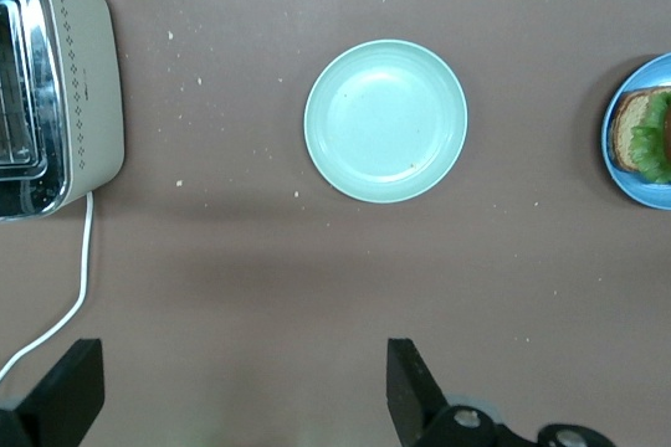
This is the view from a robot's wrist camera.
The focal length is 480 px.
Q1. If the photo were flipped vertically, which side would the toaster be on, right or left?
A1. left

Q2. If the toaster were knocked straight sideways toward the farther of the photo's left and right edges, which edge would it head for, left or right?
A2. right

